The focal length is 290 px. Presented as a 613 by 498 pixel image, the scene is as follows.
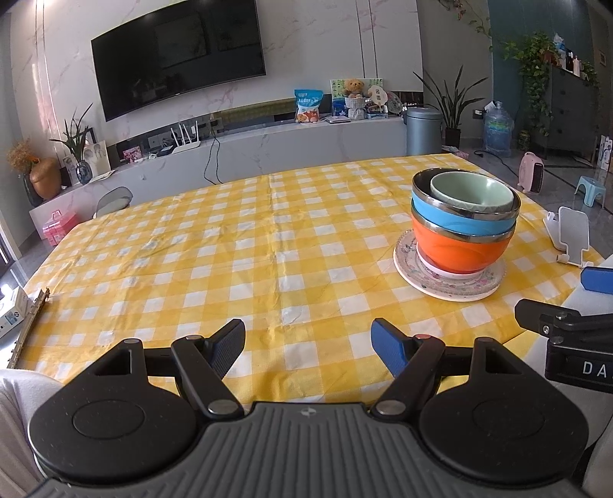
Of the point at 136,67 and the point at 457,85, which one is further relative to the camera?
the point at 457,85

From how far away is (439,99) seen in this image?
1.811 metres

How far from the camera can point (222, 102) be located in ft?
5.725

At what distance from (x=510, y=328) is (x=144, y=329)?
0.429 meters

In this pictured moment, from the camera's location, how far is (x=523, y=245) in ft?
1.158

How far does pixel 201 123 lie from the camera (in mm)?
1784

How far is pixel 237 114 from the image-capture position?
182.0 centimetres

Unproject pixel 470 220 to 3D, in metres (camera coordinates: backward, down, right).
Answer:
(-0.237, -0.034, 0.154)

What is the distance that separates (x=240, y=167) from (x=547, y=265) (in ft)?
5.839

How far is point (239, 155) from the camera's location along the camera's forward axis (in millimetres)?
1739

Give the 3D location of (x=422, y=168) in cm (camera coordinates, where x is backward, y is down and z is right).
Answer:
(-63.5, -21.3, 27.9)

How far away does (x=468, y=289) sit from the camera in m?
0.286

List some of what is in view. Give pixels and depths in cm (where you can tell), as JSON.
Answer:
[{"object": "yellow checked tablecloth", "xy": [230, 248], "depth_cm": 43.6}, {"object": "gold-coloured binder strip", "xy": [29, 325]}]

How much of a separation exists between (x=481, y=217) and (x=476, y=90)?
8.236 ft

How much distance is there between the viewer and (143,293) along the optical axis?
0.367 m

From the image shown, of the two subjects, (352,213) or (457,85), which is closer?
(352,213)

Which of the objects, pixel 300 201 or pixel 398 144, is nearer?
pixel 300 201

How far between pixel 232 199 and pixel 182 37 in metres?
1.644
